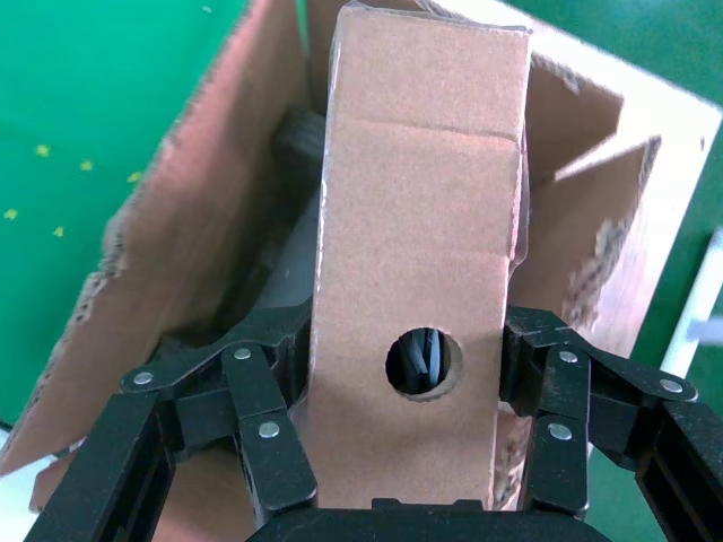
[request] what is distance of the point at x=394, y=263 to the camera
In cm, please. Round it. Reply in plain English.
[reply] The distance from the camera to the point at x=394, y=263 is 13 centimeters.
[request] which is deeper the point at x=154, y=238 or the point at x=353, y=348
Reply in plain English.
[reply] Looking at the point at x=154, y=238 and the point at x=353, y=348, the one further back is the point at x=154, y=238.
[request] what depth is the point at x=111, y=207 at
In cm, please. Round it. Reply in plain English.
[reply] In this image, the depth of the point at x=111, y=207 is roughly 54 centimeters.
[request] Depth reading at the point at x=147, y=325 (cm)? Round it. Reply in plain English.
[reply] In camera coordinates, the point at x=147, y=325 has a depth of 42 centimeters.
[request] camera to the point at x=382, y=261 distance pls
In cm, please. Round it. Reply in plain English.
[reply] The range from the camera to the point at x=382, y=261 is 13 centimeters.
[request] Say how far the point at x=382, y=261 is from the point at x=147, y=325. In cm, please. Round it. Reply in plain English.
[reply] The direct distance between the point at x=382, y=261 and the point at x=147, y=325 works out to 36 centimeters.
[request] How far does the point at x=179, y=200 lie from the point of view of this shot (cm)? Round it. Reply in plain English.
[reply] From the lens, the point at x=179, y=200 is about 37 centimeters away.
